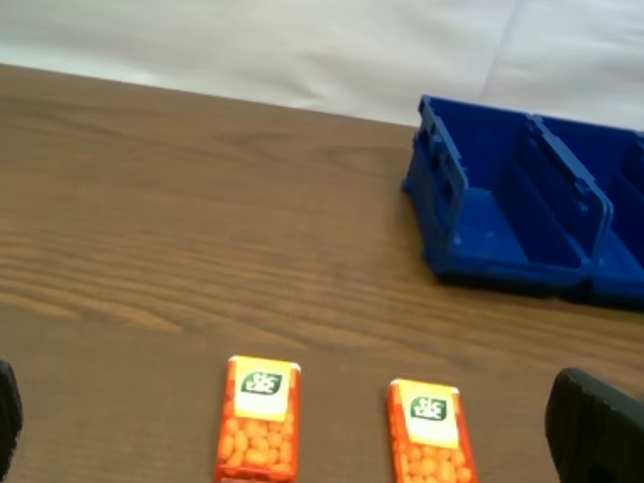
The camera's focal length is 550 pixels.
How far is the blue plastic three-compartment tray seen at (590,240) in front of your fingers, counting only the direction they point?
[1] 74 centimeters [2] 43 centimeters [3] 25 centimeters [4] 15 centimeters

3

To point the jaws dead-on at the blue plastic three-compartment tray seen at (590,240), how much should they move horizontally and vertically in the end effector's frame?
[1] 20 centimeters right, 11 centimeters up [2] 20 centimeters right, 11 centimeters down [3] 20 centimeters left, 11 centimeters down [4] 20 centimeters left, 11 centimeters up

2

